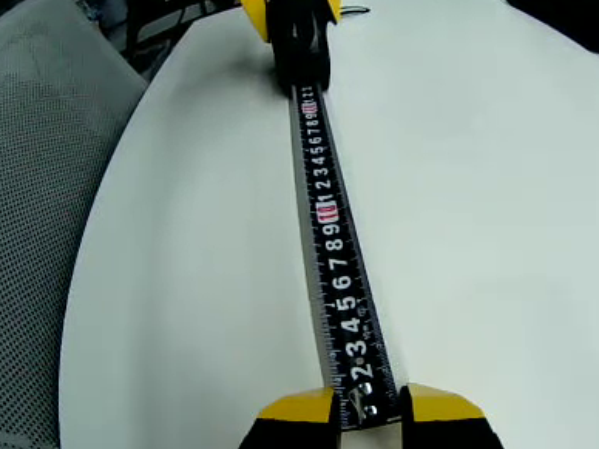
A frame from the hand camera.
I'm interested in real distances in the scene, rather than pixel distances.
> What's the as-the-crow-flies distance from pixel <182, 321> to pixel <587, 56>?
about 54.5 cm
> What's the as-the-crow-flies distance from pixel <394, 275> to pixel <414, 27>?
about 34.3 cm
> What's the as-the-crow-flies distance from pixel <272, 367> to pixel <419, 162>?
about 14.7 cm
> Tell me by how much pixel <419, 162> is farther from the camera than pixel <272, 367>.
about 5.7 cm
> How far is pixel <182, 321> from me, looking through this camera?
about 15.9 cm
